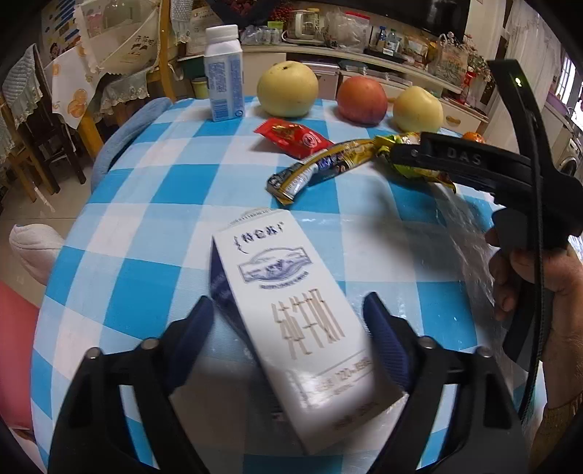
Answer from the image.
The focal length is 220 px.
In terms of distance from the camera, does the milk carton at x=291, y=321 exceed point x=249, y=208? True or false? false
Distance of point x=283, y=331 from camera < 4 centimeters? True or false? false
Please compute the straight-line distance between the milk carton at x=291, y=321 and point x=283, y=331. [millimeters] 6 millimeters
